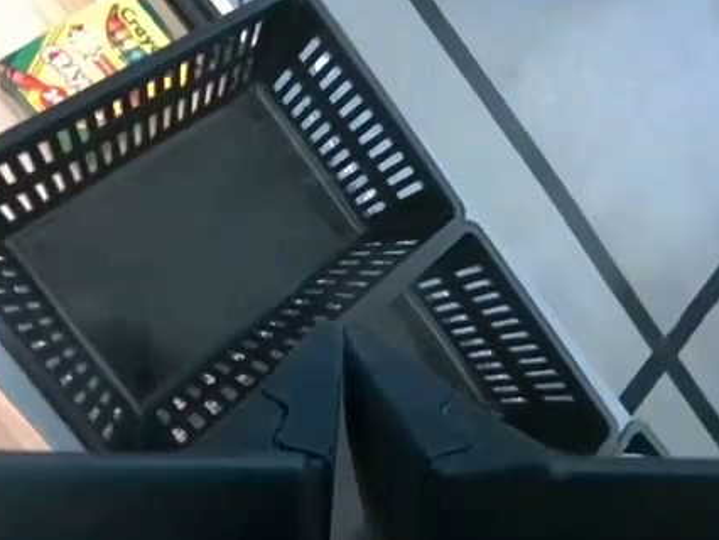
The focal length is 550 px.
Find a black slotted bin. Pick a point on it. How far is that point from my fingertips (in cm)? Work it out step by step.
Where the fingertips would meet: pixel (352, 344), depth ≈ 10.9 cm
Black slotted bin: pixel (179, 220), depth ≈ 22.8 cm
Ahead = object depth − fingertip depth = 22.8 − 10.9 = 11.9 cm
Right of the fingertips ≈ -6.0 cm
Down from the fingertips ≈ -3.2 cm
Straight-line distance = √(ahead² + right² + down²) = √(11.9² + (-6.0)² + (-3.2)²) = 13.7 cm
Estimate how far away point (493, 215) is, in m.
1.46
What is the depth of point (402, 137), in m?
0.21
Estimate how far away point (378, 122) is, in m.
0.22
